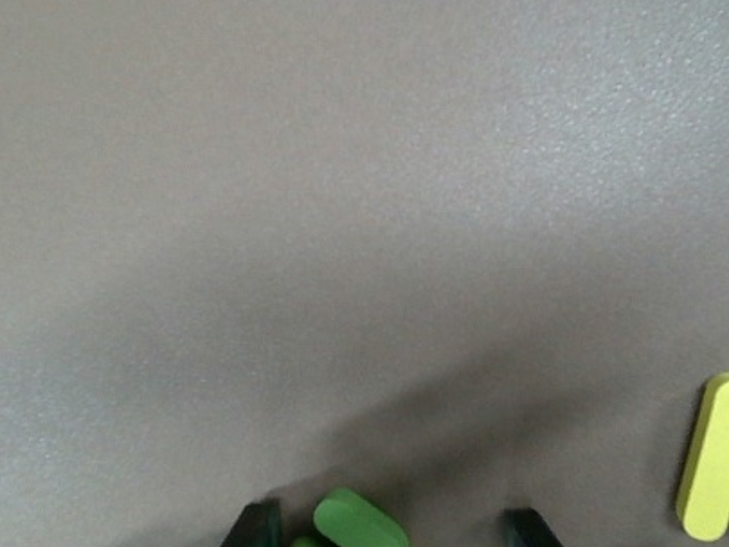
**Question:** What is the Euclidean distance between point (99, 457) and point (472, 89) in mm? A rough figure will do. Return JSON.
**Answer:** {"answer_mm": 117}

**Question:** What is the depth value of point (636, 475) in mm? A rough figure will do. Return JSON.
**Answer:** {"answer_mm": 142}

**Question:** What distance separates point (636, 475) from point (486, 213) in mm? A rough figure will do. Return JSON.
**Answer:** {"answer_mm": 64}

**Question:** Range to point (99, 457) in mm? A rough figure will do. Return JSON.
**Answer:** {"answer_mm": 165}

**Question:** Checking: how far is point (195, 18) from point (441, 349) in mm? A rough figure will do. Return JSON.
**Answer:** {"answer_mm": 89}

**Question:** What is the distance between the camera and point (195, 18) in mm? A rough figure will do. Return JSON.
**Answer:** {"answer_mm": 155}

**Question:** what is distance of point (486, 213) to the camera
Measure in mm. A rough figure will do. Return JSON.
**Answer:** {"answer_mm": 145}

